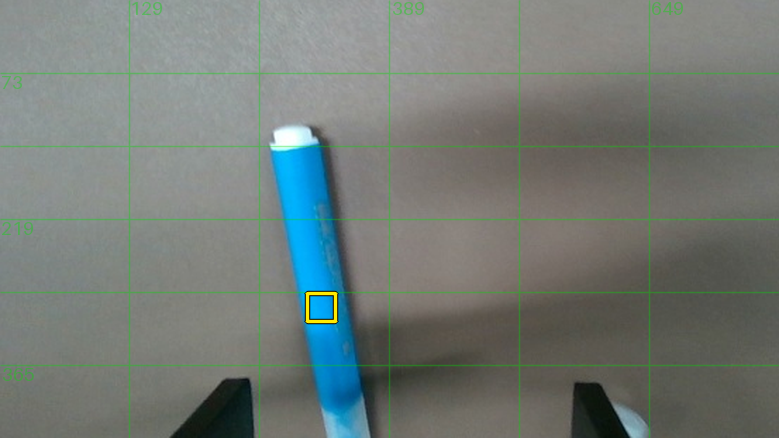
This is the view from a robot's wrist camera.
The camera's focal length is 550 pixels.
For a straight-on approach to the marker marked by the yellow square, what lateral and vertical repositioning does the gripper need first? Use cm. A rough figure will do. left: 3 centimetres, up: 2 centimetres
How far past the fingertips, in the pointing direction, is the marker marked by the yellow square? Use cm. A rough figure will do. about 2 centimetres
